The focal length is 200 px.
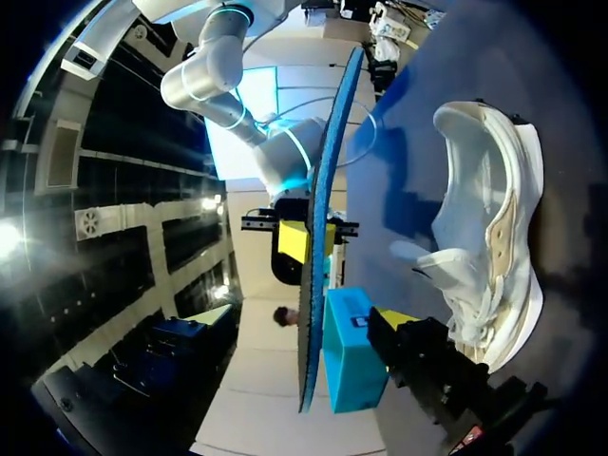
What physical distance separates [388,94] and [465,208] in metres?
0.448

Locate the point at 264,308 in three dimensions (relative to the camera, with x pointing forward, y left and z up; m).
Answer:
(2.762, 0.554, -1.105)

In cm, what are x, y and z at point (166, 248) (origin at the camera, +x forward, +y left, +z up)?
(373.8, 302.5, -35.0)

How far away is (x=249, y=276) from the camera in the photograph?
2.735 meters

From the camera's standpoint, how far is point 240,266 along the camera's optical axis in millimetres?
2682

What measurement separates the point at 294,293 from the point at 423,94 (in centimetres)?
279.4

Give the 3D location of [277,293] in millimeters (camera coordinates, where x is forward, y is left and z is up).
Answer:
(2812, 356, -875)

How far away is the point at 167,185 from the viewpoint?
145.18 inches

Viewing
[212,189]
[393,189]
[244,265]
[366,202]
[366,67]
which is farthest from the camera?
[212,189]

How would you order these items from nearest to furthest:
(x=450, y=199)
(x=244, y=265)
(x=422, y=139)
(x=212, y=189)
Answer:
(x=450, y=199), (x=422, y=139), (x=244, y=265), (x=212, y=189)

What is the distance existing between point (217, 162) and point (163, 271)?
3315 millimetres

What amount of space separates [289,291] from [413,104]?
274.7 centimetres

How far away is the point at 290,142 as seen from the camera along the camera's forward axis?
34.9cm

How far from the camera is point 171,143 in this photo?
11.734 feet

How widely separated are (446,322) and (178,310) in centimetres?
522.3

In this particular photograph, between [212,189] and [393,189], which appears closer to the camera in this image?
[393,189]

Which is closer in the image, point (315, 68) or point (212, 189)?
point (315, 68)

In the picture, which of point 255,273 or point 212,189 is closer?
point 255,273

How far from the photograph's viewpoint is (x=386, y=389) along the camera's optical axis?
1.287 feet

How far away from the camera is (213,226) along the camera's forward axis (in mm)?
5378

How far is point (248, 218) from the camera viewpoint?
0.223 metres

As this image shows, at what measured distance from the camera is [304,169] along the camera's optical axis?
368 mm

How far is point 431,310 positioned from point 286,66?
8.880 ft
